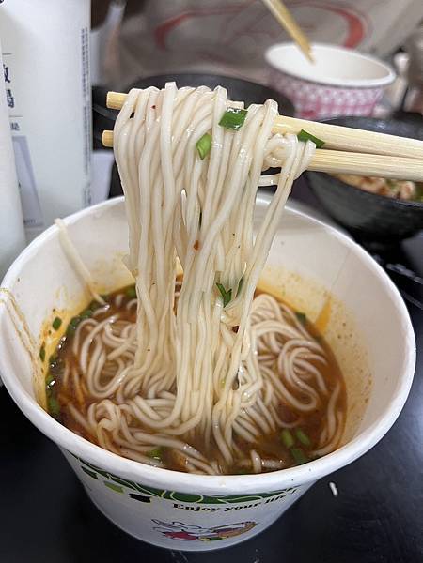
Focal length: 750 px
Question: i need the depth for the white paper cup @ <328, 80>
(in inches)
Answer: about 30.5 inches

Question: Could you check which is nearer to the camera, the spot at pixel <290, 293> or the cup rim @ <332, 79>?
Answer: the spot at pixel <290, 293>

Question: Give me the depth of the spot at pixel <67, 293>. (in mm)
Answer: about 532 millimeters

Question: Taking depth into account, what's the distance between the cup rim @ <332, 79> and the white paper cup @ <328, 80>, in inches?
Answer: about 0.3 inches

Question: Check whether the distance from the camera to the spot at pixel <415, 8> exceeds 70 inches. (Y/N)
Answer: N

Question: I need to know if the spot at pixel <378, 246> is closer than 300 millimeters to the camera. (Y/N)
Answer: N

